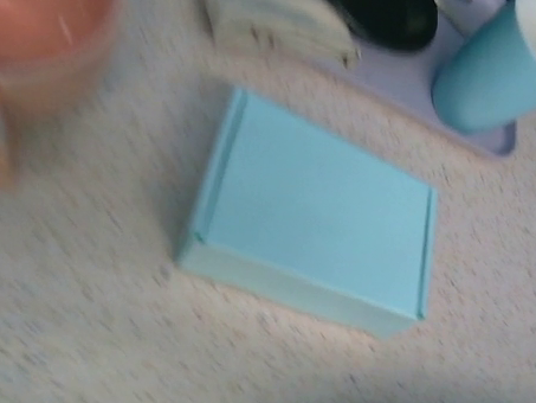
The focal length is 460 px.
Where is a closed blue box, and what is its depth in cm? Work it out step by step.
Pixel: (311, 231)
Edge pixels: (292, 307), (349, 144)
Span in the image = sqrt((349 - 292)^2 + (307 - 144)^2) = 173 px
Physical span: about 11.1 cm
Distance = focal length * physical span / span in the image = 460 * 11.1 / 173 = 29.5 cm
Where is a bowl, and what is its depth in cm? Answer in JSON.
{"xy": [26, 42], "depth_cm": 24.2}
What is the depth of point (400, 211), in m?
0.309
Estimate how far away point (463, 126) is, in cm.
40.6
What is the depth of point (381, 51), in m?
0.394
